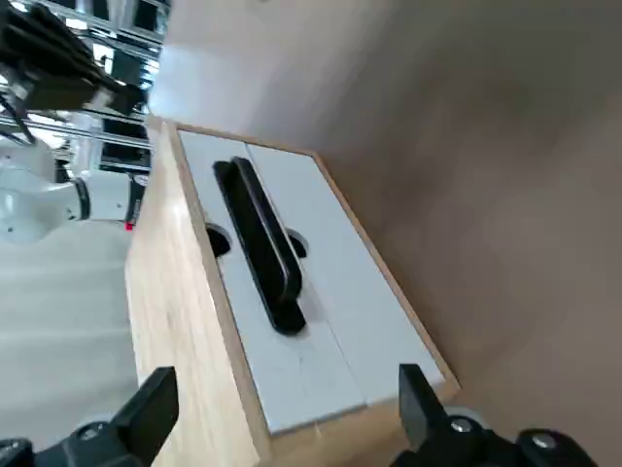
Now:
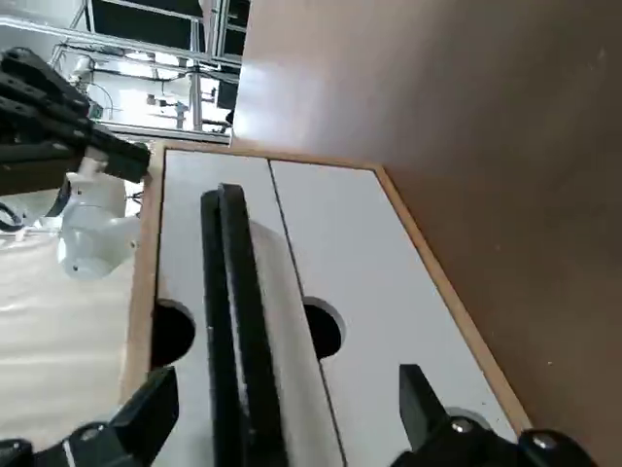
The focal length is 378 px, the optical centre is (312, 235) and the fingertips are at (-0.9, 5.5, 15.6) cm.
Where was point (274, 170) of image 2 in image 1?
[251, 151]
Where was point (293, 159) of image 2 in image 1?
[261, 144]
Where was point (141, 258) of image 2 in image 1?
[189, 199]
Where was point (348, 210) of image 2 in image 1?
[300, 180]
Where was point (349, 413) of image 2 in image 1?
[321, 285]
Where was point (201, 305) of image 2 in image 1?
[232, 227]
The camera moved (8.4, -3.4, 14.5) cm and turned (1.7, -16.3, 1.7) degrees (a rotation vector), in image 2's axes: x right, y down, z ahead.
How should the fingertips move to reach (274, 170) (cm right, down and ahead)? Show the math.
Same point in image 1: (251, 151)
Lens distortion: small
With the camera's turn undone = (251, 151) rotated by (-1.7, 16.3, -1.7) degrees = (357, 163)
Shift in x = 357 − 274 = 83 px
Pixels from centre = 357 − 312 = 45 px
Depth = (focal length × move right − pixels from centre × move ahead) / shift = (378 × 8.4 − 45 × 14.5) / 83 = (3175.2 − 652.5) / 83 = 2522.7 / 83 = 30.4 cm
Right of the camera = (x − centre x) × depth / focal length = (274 − 312) × 30.4 / 378 = -3.1 cm
Down from the camera = (y − centre y) × depth / focal length = (170 − 235) × 30.4 / 378 = -5.2 cm
Offset = (right, down, depth) − fingertips = (-3.1, -5.2, 30.4) − (-0.9, 5.5, 15.6) = (-2.2, -10.7, 14.8) cm
Between the fingers? no
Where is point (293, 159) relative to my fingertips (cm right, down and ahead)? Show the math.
Same point in image 1: (261, 144)
Lens distortion: small
With the camera's turn undone = (261, 144) rotated by (-1.7, 16.3, -1.7) degrees = (367, 156)
Shift in x = 367 − 293 = 74 px
Pixels from centre = 367 − 312 = 55 px
Depth = (focal length × move right − pixels from centre × move ahead) / shift = (378 × 8.4 − 55 × 14.5) / 74 = (3175.2 − 797.5) / 74 = 2377.7 / 74 = 32.1 cm
Right of the camera = (x − centre x) × depth / focal length = (293 − 312) × 32.1 / 378 = -1.6 cm
Down from the camera = (y − centre y) × depth / focal length = (159 − 235) × 32.1 / 378 = -6.5 cm
Offset = (right, down, depth) − fingertips = (-1.6, -6.5, 32.1) − (-0.9, 5.5, 15.6) = (-0.7, -12.0, 16.5) cm
Between the fingers? no
